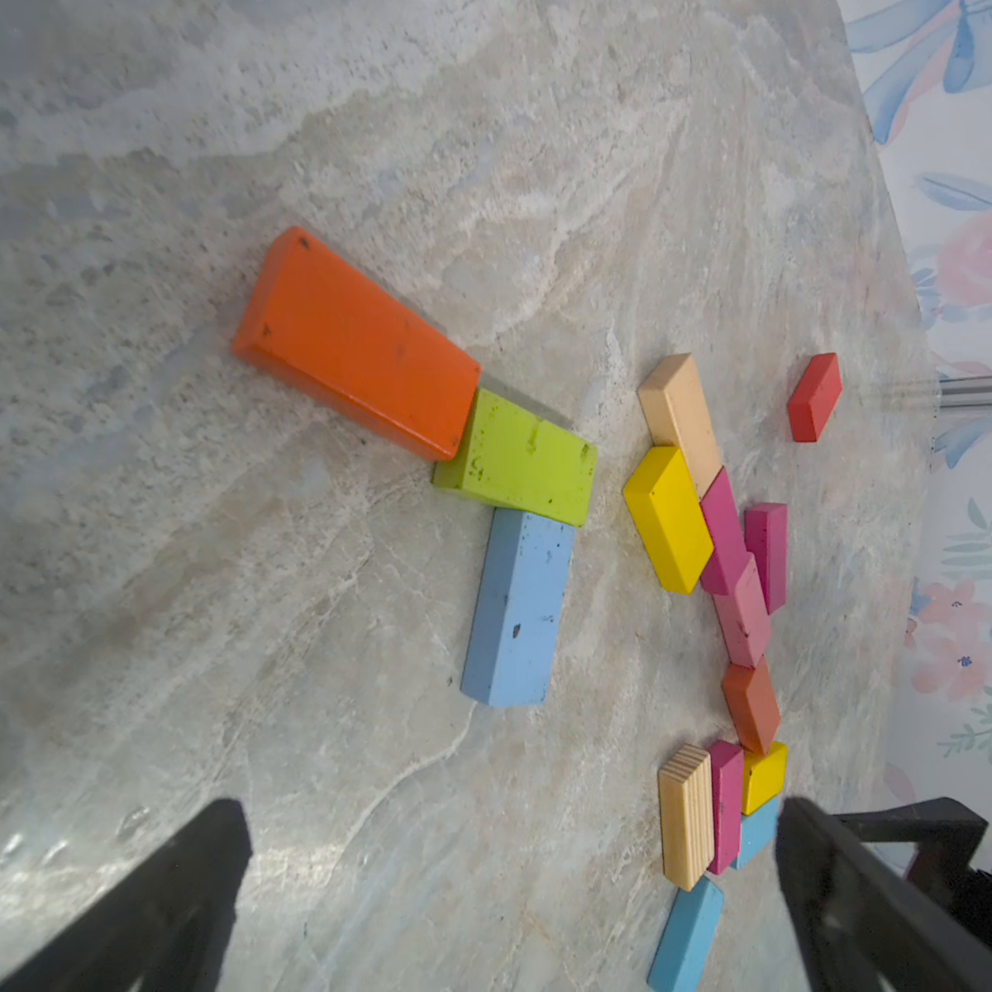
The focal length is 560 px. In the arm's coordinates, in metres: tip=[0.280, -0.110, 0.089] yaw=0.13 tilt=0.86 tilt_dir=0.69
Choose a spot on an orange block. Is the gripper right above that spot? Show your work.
Orange block: pixel (324, 332)
Where the gripper would land: (318, 694)
Gap right in the image: about -0.005 m
Gap up in the image: about 0.086 m
Image right, in the arm's axes = (cos(yaw), sin(yaw)) = (cos(0.13), sin(0.13)) = (0.992, 0.130)
Image up, in the arm's axes = (-sin(yaw), cos(yaw)) = (-0.130, 0.992)
Move = gap right * image right + gap up * image up = -0.005 * (0.992, 0.130) + 0.086 * (-0.130, 0.992) = (-0.016, 0.085) m
Goal = tip + move = (0.280, -0.110) + (-0.016, 0.085) = (0.264, -0.025) m
Distance to move = sqrt((-0.016)^2 + 0.085^2) = 0.086 m
Lined up (within 0.02 m)? 0.086 >= 0.02, so no
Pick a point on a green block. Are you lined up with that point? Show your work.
Green block: pixel (522, 466)
Where the gripper would land: (318, 694)
Gap right in the image: about 0.060 m
Gap up in the image: about 0.058 m
Image right, in the arm's axes = (cos(yaw), sin(yaw)) = (cos(0.13), sin(0.13)) = (0.992, 0.130)
Image up, in the arm's axes = (-sin(yaw), cos(yaw)) = (-0.130, 0.992)
Move = gap right * image right + gap up * image up = 0.060 * (0.992, 0.130) + 0.058 * (-0.130, 0.992) = (0.052, 0.065) m
Goal = tip + move = (0.280, -0.110) + (0.052, 0.065) = (0.332, -0.045) m
Distance to move = sqrt(0.052^2 + 0.065^2) = 0.083 m
Lined up (within 0.02 m)? 0.083 >= 0.02, so no
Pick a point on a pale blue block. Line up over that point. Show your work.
Pale blue block: pixel (754, 832)
Where the gripper would land: (318, 694)
Gap right in the image: about 0.265 m
Gap up in the image: about -0.148 m
Image right, in the arm's axes = (cos(yaw), sin(yaw)) = (cos(0.13), sin(0.13)) = (0.992, 0.130)
Image up, in the arm's axes = (-sin(yaw), cos(yaw)) = (-0.130, 0.992)
Move = gap right * image right + gap up * image up = 0.265 * (0.992, 0.130) + (-0.148) * (-0.130, 0.992) = (0.282, -0.112) m
Goal = tip + move = (0.280, -0.110) + (0.282, -0.112) = (0.562, -0.222) m
Distance to move = sqrt(0.282^2 + (-0.112)^2) = 0.303 m
Lined up before moving (within 0.02 m)? 0.303 >= 0.02, so no
